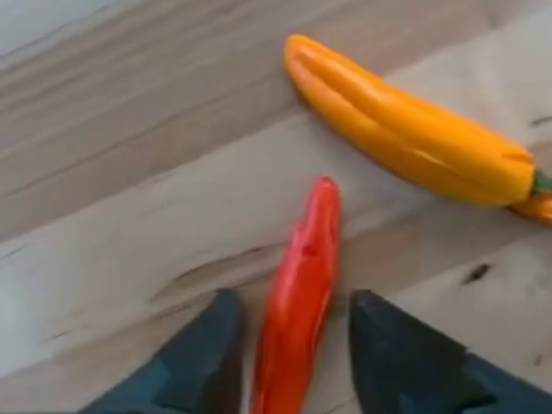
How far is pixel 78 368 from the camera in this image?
10.8 cm

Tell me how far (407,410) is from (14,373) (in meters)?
0.085

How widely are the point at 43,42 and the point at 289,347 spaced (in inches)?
3.11

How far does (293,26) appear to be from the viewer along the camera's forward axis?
0.334ft

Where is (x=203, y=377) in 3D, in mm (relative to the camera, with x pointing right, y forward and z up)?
(-10, 66, -23)

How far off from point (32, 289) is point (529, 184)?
10.4cm

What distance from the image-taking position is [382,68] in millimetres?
104

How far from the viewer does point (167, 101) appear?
102 millimetres

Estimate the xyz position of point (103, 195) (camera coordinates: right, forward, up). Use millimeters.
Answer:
(-36, 104, 2)

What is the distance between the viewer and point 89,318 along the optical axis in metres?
0.106

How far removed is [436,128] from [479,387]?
49mm

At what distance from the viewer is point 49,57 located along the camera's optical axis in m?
0.100

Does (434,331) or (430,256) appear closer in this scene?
(434,331)

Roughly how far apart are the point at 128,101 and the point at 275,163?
0.033 meters

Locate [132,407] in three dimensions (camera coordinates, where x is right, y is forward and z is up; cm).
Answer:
(-1.7, 5.9, -2.4)

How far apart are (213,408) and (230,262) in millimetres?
43

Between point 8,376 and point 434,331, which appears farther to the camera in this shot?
point 8,376

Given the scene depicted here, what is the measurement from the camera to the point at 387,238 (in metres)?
0.108

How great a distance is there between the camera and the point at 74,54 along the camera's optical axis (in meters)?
0.100

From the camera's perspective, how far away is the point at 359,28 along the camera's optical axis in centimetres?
10.3
